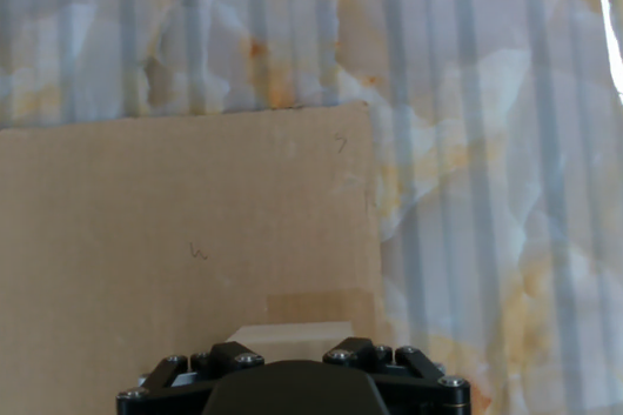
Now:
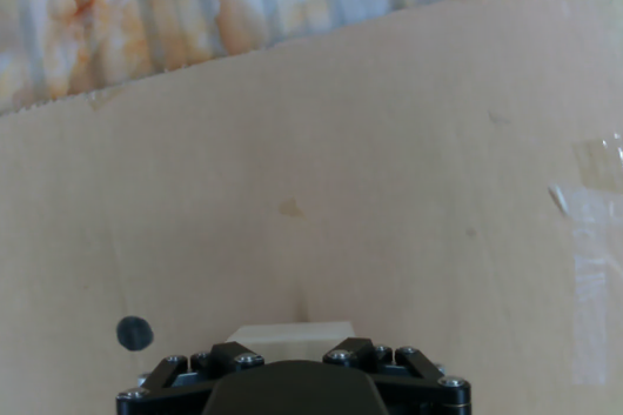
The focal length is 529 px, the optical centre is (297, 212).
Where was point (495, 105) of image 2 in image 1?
[200, 239]
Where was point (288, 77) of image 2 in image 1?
[0, 169]
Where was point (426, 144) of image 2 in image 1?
[121, 266]
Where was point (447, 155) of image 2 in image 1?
[140, 283]
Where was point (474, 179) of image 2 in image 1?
[161, 314]
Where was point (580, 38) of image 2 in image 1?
[301, 183]
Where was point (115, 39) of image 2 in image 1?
out of view
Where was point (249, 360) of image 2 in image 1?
on the gripper
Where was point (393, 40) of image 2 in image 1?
[113, 150]
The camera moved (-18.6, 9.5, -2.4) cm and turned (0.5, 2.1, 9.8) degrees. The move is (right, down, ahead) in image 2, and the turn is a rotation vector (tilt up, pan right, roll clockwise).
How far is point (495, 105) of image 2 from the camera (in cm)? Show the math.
Match in image 1: (200, 239)
Lens distortion: small
With the camera's turn undone = (200, 239) rotated by (-0.5, -2.1, -9.8) degrees = (186, 262)
Shift in x = 186 - 495 = -309 px
Pixels from centre = 186 - 297 = -111 px
Depth = (focal length * move right - pixels from centre * move ahead) / shift = (529 * (-18.6) - (-111) * (-2.4)) / (-309) = (-9839.4 - 266.4) / (-309) = -10105.8 / (-309) = 32.7 cm
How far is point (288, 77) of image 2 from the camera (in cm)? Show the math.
Match in image 1: (0, 169)
Lens distortion: small
With the camera's turn undone = (0, 169) rotated by (-0.5, -2.1, -9.8) degrees = (-29, 227)
Shift in x = -29 - 288 = -317 px
Pixels from centre = -29 - 297 = -326 px
Depth = (focal length * move right - pixels from centre * move ahead) / shift = (529 * (-18.6) - (-326) * (-2.4)) / (-317) = (-9839.4 - 782.4) / (-317) = -10621.8 / (-317) = 33.5 cm
